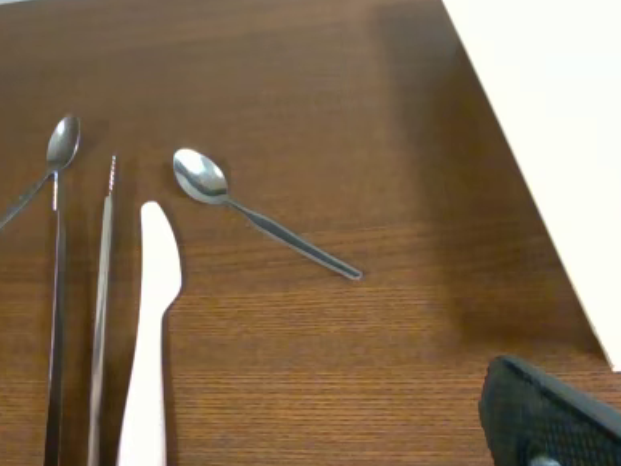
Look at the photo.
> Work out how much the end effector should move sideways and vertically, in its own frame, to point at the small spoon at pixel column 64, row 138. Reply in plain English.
Go 5.0 inches to the left and 2.1 inches down.
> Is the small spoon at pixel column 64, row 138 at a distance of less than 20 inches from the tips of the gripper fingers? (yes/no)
Yes
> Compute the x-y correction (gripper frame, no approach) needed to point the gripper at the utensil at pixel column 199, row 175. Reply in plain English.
The alignment correction needed for the utensil at pixel column 199, row 175 in the gripper's own frame is 1.0 inches to the left and 2.2 inches down.
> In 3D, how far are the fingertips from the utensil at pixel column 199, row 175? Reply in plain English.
Roughly 9.4 inches.
